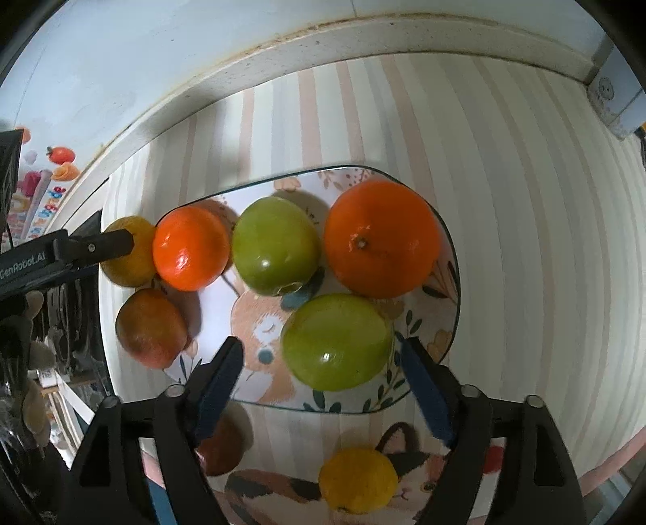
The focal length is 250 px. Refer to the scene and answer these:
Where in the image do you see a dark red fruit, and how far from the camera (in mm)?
(220, 448), 154 mm

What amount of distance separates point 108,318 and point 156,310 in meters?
0.222

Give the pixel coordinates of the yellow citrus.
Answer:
(127,258)

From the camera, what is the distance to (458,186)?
0.498 ft

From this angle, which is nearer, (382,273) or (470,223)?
(382,273)

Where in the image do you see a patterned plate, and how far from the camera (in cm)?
(446, 339), 12.7 cm

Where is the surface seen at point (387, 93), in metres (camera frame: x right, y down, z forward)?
(0.057, -0.154, 0.166)

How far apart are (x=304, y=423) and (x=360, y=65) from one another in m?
0.324

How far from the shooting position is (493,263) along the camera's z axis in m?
0.143

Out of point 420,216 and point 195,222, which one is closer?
point 420,216

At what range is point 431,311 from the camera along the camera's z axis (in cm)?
13.9

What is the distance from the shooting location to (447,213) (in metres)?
0.154

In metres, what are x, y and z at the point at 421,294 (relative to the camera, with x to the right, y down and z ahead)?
(0.062, 0.013, 0.146)

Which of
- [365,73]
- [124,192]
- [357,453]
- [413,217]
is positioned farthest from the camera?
[124,192]

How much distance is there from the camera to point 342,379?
0.377ft

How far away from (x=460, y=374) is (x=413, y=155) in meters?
0.163

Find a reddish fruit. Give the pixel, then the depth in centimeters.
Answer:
[150,327], 15.5 centimeters

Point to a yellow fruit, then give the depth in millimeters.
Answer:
(357, 478), 120 millimeters

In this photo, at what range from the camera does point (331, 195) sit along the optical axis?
159 millimetres

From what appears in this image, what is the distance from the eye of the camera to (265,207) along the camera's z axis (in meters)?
0.136

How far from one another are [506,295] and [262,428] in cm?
22.6

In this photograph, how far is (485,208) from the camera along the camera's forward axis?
14.6cm
